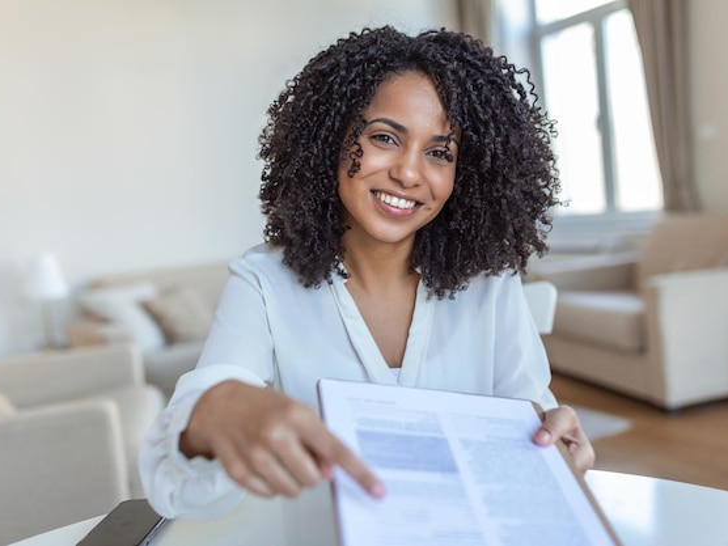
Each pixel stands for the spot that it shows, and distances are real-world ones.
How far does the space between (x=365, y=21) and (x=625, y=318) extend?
10.7ft

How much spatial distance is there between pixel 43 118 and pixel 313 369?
404cm

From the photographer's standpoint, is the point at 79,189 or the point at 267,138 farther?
the point at 79,189

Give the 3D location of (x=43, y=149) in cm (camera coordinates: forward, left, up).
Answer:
(447, 198, 76)

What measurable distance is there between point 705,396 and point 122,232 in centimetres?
355

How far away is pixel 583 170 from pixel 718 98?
149 cm

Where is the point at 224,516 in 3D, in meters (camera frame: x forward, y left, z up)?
(0.91, 0.18, -0.31)

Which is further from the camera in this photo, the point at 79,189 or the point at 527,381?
the point at 79,189

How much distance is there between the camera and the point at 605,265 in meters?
4.23

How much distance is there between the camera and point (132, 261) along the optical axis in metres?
4.76

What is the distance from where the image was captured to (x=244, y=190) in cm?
510

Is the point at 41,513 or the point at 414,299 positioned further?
the point at 41,513

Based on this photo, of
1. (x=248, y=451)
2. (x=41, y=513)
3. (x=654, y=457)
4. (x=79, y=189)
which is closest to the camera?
(x=248, y=451)

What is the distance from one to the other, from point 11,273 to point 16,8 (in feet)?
5.23

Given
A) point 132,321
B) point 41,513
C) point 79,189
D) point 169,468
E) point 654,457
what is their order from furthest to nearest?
point 79,189 → point 132,321 → point 654,457 → point 41,513 → point 169,468

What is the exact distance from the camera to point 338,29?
5.41m

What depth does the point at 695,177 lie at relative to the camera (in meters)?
4.29

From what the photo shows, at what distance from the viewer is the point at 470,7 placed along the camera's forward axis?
5.74m

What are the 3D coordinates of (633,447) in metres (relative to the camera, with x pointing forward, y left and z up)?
(2.77, -1.04, -0.68)

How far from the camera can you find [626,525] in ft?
2.70

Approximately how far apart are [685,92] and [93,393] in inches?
140

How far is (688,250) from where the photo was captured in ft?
12.3

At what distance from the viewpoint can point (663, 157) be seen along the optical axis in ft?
14.2
